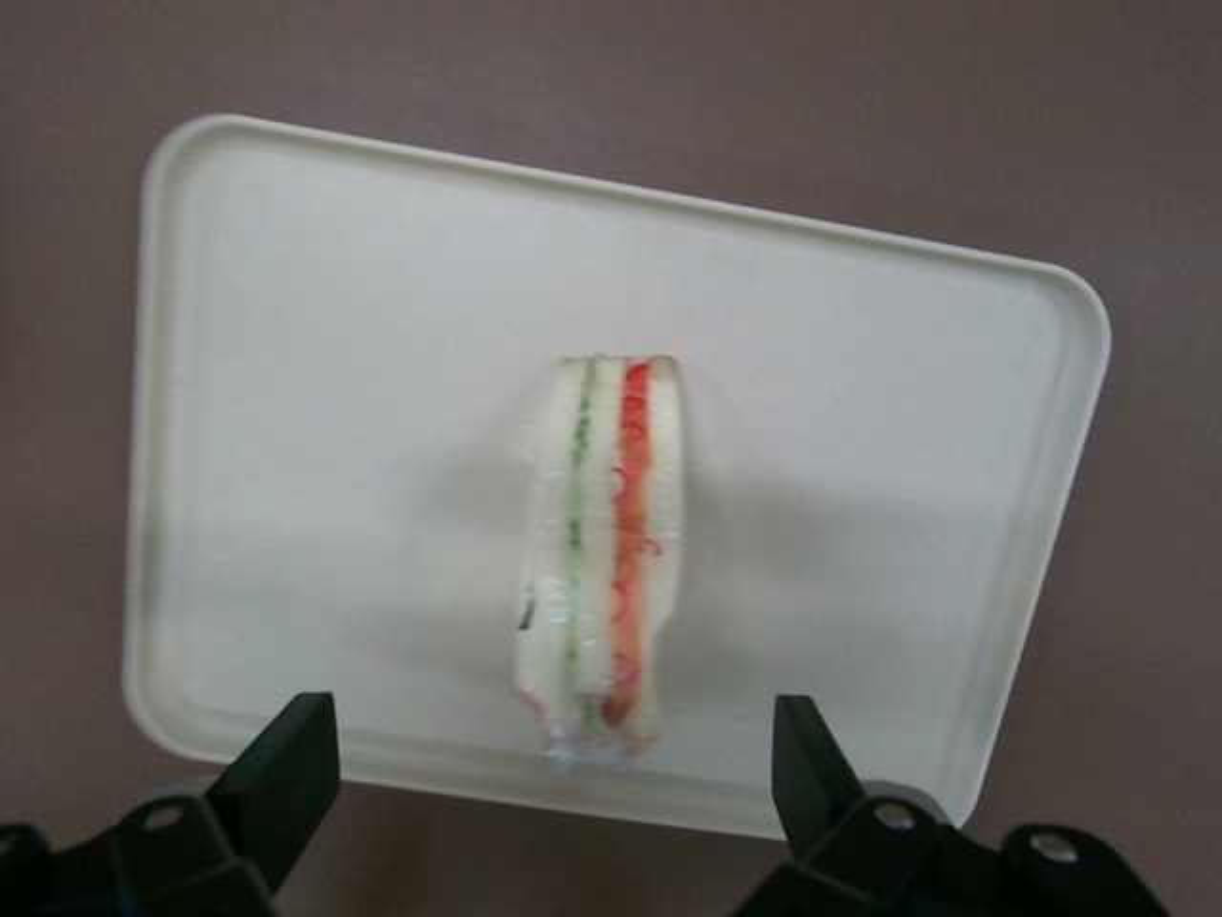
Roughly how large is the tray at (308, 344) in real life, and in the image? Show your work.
True size ≈ 39.2 cm
Edge pixels: (132, 423), (1042, 585)
Size in the image = √((1042 - 132)² + (585 - 423)²) = 924 px
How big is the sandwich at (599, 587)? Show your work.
True size ≈ 15.1 cm
Edge pixels: (583, 762), (622, 358)
Size in the image = √((622 - 583)² + (762 - 358)²) = 406 px
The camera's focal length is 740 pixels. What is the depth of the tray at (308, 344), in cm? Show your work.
Distance from the camera = focal length · true size / size in the image = 740 · 39.2 / 924 = 31.4 cm
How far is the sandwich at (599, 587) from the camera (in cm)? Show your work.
Distance from the camera = focal length · true size / size in the image = 740 · 15.1 / 406 = 27.5 cm
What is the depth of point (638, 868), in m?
0.348
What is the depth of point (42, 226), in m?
0.290
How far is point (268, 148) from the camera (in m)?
0.283
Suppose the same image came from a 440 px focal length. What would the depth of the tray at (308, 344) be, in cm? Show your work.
Distance from the camera = focal length · true size / size in the image = 440 · 39.2 / 924 = 18.7 cm
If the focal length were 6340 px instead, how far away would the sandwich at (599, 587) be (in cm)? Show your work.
Distance from the camera = focal length · true size / size in the image = 6340 · 15.1 / 406 = 235.8 cm
